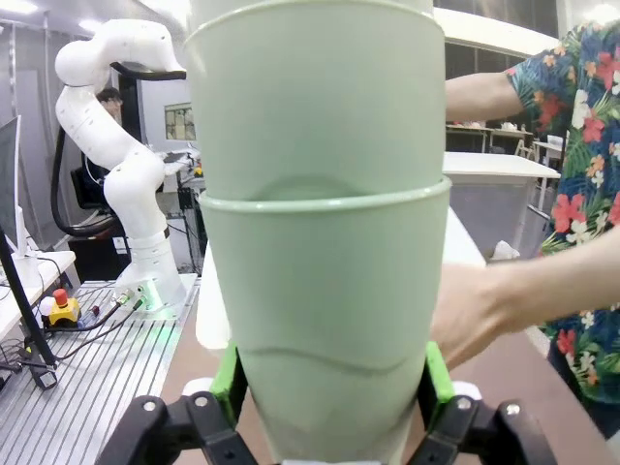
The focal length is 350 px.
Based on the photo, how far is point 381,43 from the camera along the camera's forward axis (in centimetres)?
6.1

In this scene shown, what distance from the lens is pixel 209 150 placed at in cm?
7.8

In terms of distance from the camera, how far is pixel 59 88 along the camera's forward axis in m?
3.049

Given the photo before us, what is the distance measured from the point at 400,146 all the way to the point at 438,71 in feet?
0.079

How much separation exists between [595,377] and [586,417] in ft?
0.402

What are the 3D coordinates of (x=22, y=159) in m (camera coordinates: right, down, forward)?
(-2.848, -0.852, 2.523)

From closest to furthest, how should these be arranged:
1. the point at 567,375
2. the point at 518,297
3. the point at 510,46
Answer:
the point at 518,297, the point at 567,375, the point at 510,46

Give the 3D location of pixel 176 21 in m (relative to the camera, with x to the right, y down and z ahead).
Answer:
(-1.810, -3.035, 3.785)

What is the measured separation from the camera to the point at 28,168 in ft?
8.654

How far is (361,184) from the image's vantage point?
2.80 inches

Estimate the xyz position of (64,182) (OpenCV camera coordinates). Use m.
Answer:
(-2.974, -0.760, 3.420)

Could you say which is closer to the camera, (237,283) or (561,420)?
(237,283)

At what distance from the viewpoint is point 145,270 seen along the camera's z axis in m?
0.832

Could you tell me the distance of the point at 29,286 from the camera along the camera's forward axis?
754 millimetres

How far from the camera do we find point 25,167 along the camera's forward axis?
258.2 centimetres

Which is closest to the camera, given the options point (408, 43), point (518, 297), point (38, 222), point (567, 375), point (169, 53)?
point (408, 43)

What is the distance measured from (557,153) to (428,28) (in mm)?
4248

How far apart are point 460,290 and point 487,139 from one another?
6906 mm

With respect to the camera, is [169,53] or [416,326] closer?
[416,326]

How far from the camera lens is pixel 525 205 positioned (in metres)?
2.139

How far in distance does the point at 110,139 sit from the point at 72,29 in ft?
13.724

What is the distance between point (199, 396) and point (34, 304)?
0.994m

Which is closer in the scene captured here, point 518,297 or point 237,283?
point 237,283
